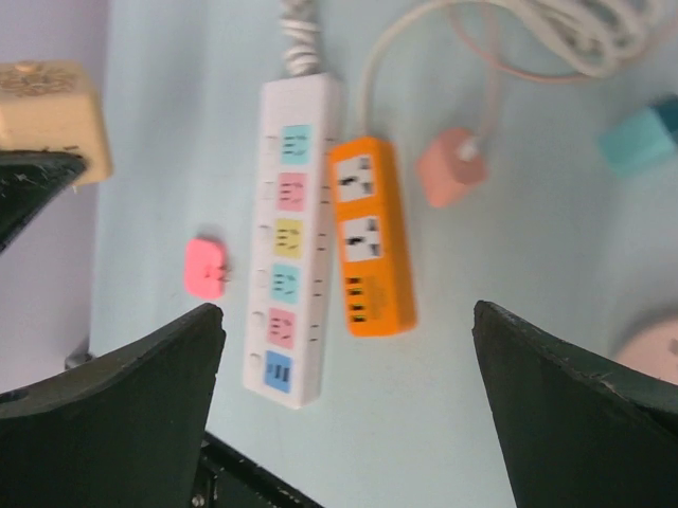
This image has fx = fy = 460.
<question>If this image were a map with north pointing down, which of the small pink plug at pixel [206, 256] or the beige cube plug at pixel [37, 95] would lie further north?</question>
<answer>The small pink plug.</answer>
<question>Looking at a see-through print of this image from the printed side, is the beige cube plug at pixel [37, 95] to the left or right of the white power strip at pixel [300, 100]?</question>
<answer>Left.</answer>
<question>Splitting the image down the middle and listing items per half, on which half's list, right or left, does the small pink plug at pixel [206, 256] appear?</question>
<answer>Left.</answer>
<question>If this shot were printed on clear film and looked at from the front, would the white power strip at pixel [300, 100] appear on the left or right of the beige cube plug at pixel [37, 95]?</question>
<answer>Right.</answer>
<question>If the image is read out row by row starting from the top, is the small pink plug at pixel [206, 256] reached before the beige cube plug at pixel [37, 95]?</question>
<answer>No.</answer>
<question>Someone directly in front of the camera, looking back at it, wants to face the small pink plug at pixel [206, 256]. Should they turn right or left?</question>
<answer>Right.</answer>
